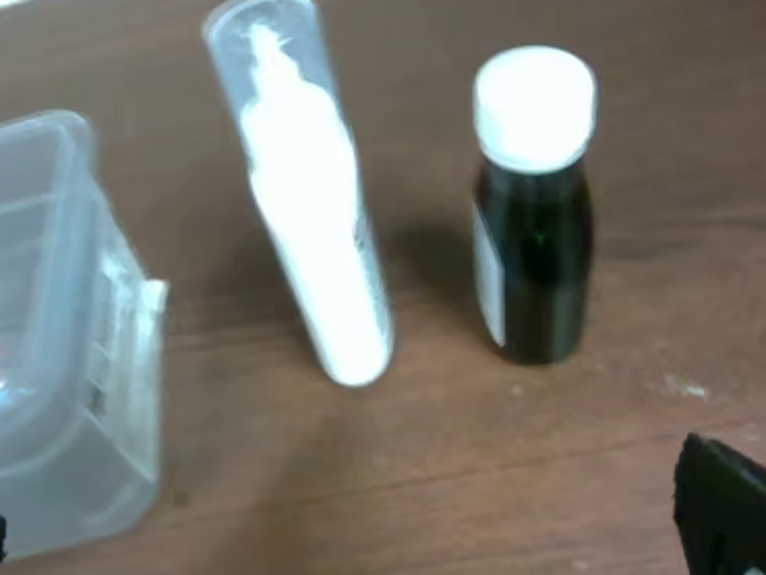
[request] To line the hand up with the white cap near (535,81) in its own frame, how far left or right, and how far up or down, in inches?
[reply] right: 2.5, then up: 1.4
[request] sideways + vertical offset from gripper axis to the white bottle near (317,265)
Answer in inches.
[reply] right: 0.2, then down: 0.9
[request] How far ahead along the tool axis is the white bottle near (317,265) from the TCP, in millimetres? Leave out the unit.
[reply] 116
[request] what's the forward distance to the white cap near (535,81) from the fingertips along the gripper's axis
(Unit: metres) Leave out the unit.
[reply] 0.112
